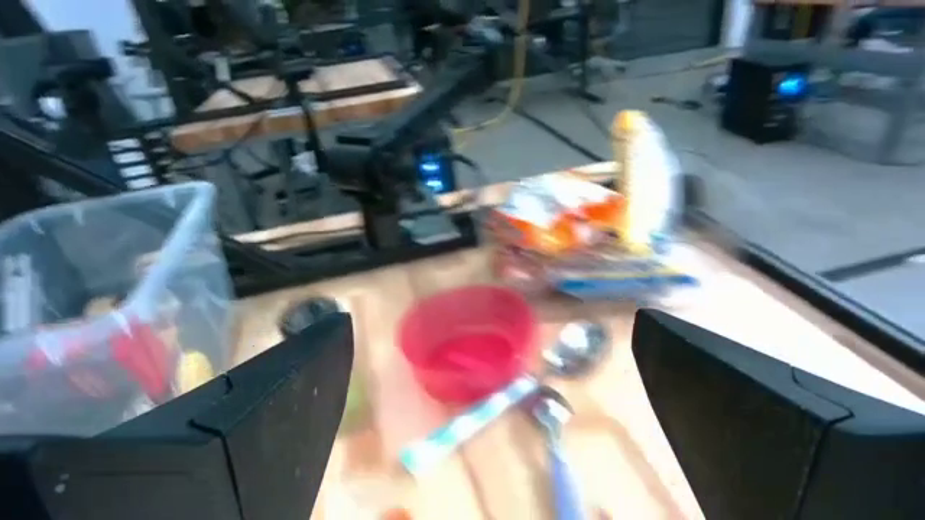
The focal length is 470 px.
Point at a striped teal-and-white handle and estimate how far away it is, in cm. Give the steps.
Position in the image: (425, 452)
Edge pixels: (404, 466), (538, 383)
Apparent size = sqrt((538 - 404)^2 + (466 - 383)^2) = 158 px
True size ≈ 12.3 cm
Distance = focal length * true size / apparent size = 470 * 12.3 / 158 = 36.6 cm
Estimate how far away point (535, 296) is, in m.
0.481
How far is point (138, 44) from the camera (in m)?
1.981
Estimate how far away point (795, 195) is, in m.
2.351
